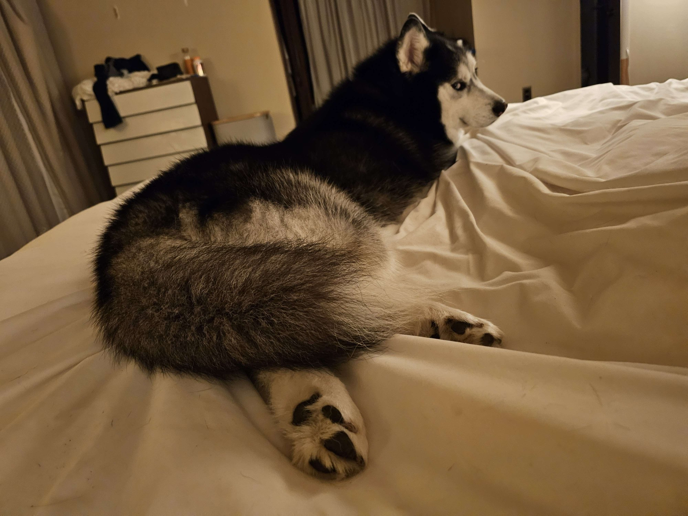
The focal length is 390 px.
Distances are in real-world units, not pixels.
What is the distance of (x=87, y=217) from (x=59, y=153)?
264 centimetres

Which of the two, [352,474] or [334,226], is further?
[334,226]

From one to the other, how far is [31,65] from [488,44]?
4.35 meters

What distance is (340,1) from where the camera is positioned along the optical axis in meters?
4.19

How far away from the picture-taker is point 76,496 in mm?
474

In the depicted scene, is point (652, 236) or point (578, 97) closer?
point (652, 236)

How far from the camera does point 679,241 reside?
25.3 inches

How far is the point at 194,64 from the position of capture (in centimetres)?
423

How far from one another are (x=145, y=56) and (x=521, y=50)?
13.2 ft

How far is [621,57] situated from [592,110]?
6.07ft

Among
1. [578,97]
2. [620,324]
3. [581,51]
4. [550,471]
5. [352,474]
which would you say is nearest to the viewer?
[550,471]

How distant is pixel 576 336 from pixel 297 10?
4.73m

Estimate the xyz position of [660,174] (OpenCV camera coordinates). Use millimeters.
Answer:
(676, -178, 824)

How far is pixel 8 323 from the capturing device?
86 centimetres

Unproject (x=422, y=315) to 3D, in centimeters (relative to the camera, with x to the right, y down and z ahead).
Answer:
(15, 11, 73)

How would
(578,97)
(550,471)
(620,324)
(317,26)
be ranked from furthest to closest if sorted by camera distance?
(317,26), (578,97), (620,324), (550,471)

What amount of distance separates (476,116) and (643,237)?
4.02 feet

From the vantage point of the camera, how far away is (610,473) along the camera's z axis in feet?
1.25

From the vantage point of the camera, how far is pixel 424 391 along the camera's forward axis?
1.71 ft

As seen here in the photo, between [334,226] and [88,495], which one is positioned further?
[334,226]

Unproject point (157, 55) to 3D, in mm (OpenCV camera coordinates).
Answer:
(-2118, -2293, 4371)

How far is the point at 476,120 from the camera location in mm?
1765

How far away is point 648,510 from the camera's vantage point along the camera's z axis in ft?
1.15
